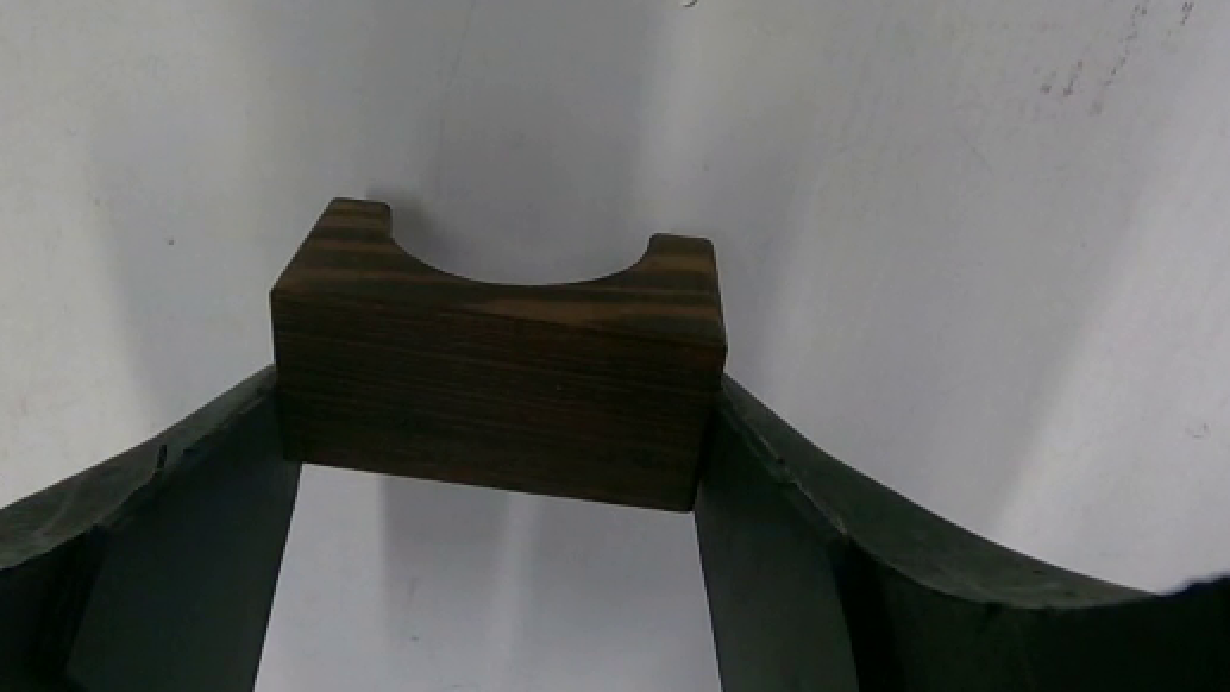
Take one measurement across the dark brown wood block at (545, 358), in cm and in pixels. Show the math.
Real size: about 6.1 cm
Edge pixels: (275, 328), (720, 378)
Size in the image = sqrt((720 - 275)^2 + (378 - 328)^2) = 448 px
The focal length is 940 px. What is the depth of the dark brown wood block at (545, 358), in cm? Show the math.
Depth = focal length * real size / size in the image = 940 * 6.1 / 448 = 12.8 cm
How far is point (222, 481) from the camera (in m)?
0.111
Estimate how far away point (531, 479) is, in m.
0.136
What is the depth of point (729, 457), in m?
0.117
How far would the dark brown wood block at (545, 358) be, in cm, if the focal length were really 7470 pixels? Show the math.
Depth = focal length * real size / size in the image = 7470 * 6.1 / 448 = 101.7 cm
